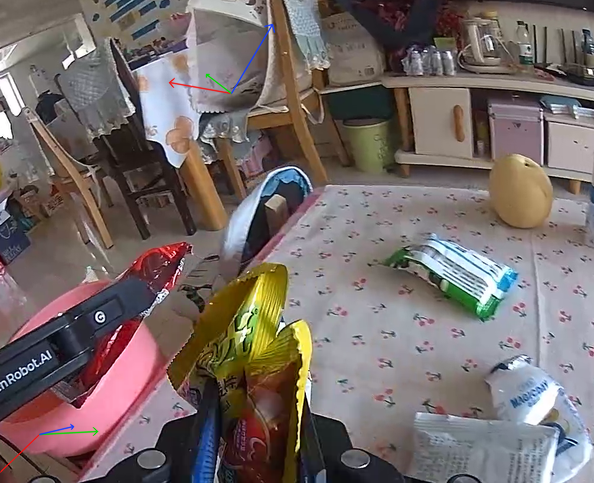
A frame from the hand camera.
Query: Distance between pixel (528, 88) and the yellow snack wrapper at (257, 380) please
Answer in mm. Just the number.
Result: 1438
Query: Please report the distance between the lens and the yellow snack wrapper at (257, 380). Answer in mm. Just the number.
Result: 100
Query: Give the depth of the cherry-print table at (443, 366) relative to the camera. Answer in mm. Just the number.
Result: 246
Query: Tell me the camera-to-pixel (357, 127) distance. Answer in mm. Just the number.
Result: 1533
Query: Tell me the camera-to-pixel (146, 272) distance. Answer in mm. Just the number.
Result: 185
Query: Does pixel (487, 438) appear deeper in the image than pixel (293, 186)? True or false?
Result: False
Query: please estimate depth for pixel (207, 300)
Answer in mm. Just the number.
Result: 706
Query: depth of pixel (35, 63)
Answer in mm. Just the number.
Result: 3777
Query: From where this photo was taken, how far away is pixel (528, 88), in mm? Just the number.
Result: 1055
